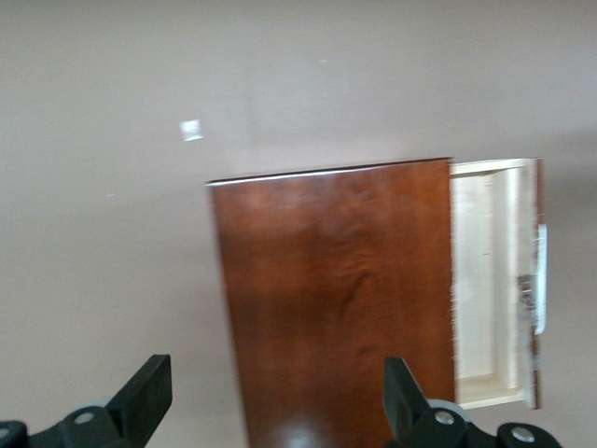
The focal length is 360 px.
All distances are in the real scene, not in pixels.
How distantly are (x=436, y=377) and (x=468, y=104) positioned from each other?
16.41 inches

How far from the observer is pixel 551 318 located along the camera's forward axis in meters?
0.65

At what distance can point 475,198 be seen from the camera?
48.2 centimetres

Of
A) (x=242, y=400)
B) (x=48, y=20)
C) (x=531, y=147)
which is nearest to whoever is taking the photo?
(x=242, y=400)

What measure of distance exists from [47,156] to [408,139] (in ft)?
1.85

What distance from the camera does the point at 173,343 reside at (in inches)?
24.30

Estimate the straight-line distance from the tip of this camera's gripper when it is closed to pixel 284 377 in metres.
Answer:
0.27

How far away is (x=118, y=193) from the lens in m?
0.57

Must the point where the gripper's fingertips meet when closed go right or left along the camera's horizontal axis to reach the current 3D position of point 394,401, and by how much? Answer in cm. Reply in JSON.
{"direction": "right", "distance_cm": 4.4}

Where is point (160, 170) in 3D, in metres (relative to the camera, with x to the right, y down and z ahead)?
(-0.220, -0.091, 0.566)

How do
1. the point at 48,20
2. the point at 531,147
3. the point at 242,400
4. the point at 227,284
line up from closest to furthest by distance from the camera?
the point at 227,284 < the point at 242,400 < the point at 48,20 < the point at 531,147

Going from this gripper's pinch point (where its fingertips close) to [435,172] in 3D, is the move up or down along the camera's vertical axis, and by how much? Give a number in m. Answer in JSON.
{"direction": "up", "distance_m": 0.121}

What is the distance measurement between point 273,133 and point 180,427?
543 mm

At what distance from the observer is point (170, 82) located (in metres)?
0.54

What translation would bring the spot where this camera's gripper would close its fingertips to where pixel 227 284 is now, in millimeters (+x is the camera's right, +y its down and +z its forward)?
(-69, -2, 224)

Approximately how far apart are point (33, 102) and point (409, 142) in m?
0.58

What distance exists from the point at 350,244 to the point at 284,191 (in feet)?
0.29

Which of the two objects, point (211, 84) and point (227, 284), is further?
point (211, 84)

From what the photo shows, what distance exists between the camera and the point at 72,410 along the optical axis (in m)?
0.63

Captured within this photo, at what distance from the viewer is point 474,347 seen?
1.706 ft

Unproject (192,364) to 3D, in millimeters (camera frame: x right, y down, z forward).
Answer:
(-189, 237, 626)

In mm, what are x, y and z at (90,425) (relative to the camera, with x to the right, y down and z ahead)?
(-61, 57, 103)

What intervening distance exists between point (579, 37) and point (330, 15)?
0.39 m

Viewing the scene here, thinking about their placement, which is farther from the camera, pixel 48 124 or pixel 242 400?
pixel 48 124

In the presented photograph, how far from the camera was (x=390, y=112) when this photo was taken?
1.866ft

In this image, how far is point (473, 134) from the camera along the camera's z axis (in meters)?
0.58

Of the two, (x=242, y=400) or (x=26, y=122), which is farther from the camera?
(x=26, y=122)
